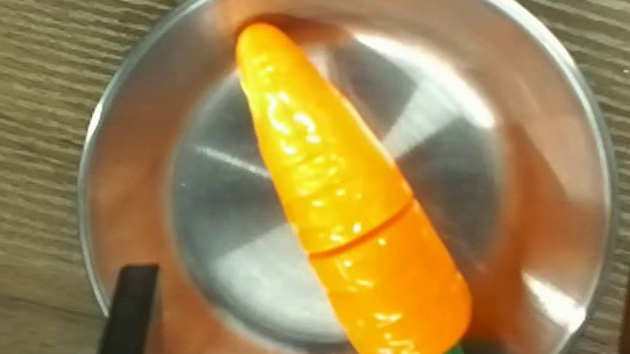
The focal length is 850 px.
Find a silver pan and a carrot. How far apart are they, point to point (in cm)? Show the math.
Silver pan: at (458, 75), depth ≈ 23.2 cm
Carrot: at (390, 278), depth ≈ 21.6 cm
Gap across the image ≈ 5.8 cm
Depth gap = 23.2 - 21.6 = 1.6 cm
Total distance = sqrt(gap across the image^2 + depth gap^2) = sqrt(5.8^2 + 1.6^2) = 6.0 cm
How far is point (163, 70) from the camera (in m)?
0.22
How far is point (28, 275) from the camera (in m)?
0.26
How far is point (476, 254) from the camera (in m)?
0.25
